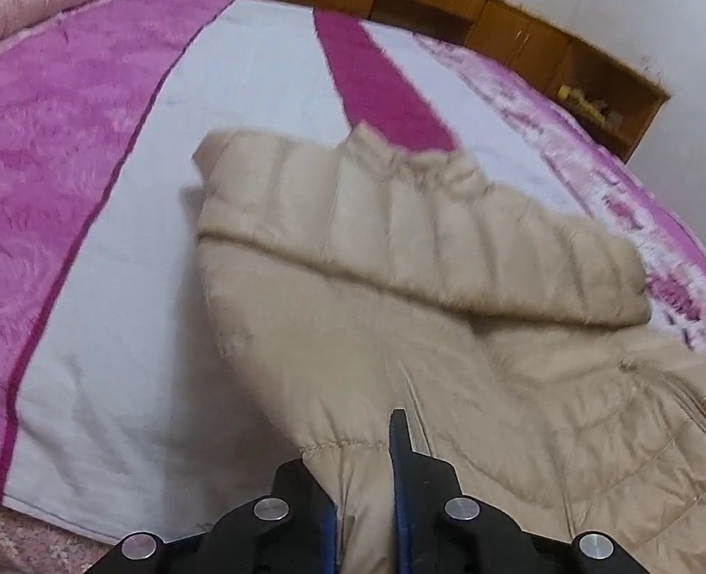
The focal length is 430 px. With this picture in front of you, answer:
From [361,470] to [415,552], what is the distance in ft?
0.10

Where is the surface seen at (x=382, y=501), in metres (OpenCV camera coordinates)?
(0.006, 0.047, 0.088)

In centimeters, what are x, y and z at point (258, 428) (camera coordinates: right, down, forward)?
(-5.6, 8.1, 23.9)

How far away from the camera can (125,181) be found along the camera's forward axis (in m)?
0.38

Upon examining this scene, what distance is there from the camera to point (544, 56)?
2018 millimetres

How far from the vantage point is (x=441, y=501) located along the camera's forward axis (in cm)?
8.2

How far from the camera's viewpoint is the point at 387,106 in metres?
0.70

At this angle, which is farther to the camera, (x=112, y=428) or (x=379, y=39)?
(x=379, y=39)

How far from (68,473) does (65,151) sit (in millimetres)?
365

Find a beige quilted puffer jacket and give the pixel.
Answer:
(440, 309)

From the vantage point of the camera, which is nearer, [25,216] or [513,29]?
[25,216]

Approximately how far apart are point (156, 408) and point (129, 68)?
2.033ft

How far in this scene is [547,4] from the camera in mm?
2325

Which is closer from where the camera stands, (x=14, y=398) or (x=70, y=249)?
(x=14, y=398)

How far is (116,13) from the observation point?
0.88 meters

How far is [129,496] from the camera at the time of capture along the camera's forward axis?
0.19m

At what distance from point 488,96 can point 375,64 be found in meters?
0.30

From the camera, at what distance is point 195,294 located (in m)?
0.30

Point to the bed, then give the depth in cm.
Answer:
(144, 295), 28.3 cm
